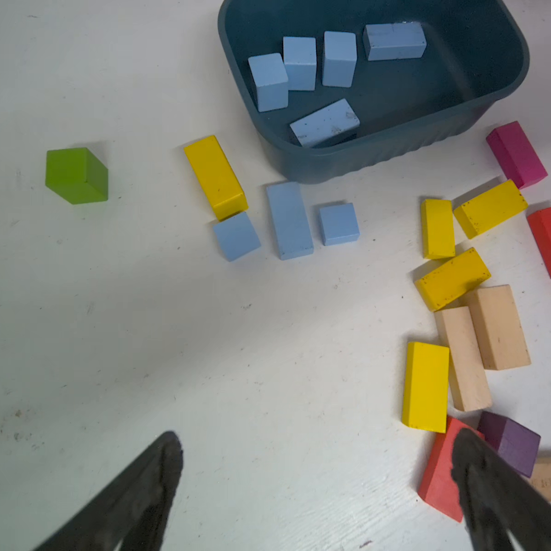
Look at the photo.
[request] Taking x to grow rightward, would the offset dx = x_centre - x_object for the green cube at [77, 175] be positive or negative?
[reply] positive
[request] With image x growing to the right, if the target is the yellow brick at [209, 161] and the gripper is at the blue cube at [340, 42], is the error (target x minus gripper x) negative or positive?
[reply] negative
[request] In 'from the camera, the yellow brick at [209, 161] is on the ___ of the blue cube at [340, 42]', which option is incorrect, left or right?
[reply] right
